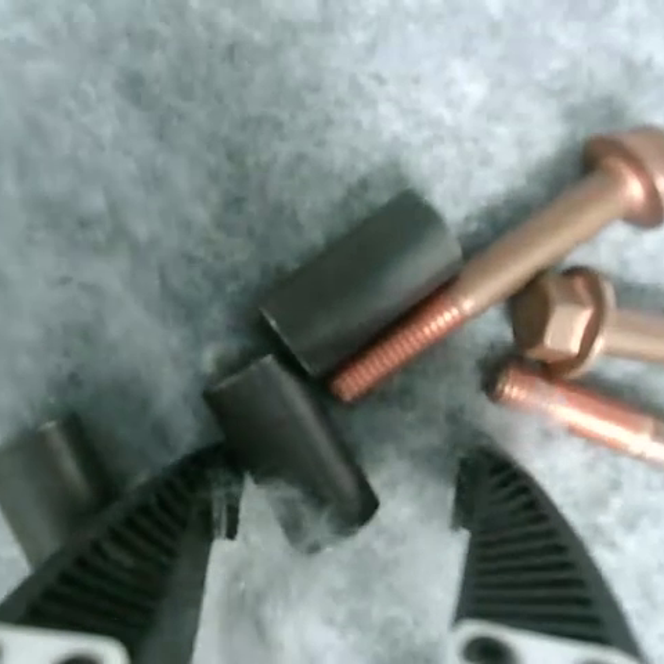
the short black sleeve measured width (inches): 0.7
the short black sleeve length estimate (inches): 1.4
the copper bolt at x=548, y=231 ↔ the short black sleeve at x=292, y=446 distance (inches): 2.5
